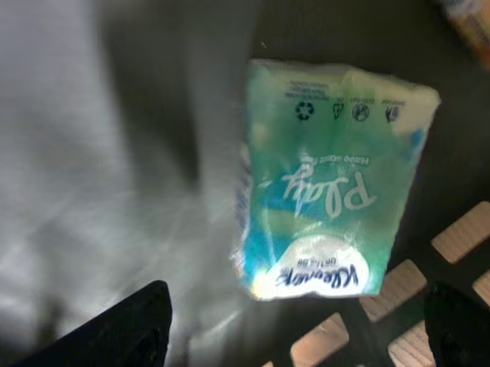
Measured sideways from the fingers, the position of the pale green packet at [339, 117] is 12 mm to the right.
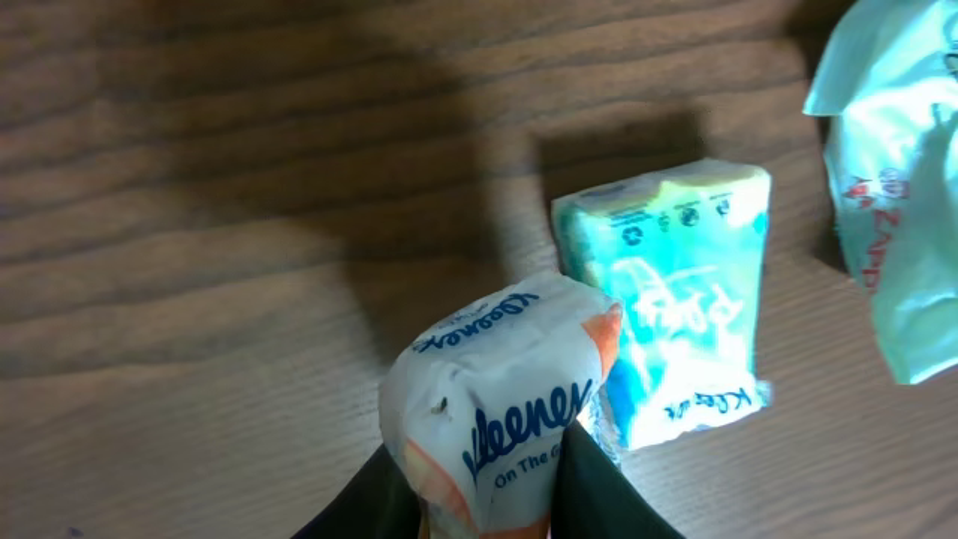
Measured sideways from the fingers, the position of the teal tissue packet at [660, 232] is 44 mm to the right.
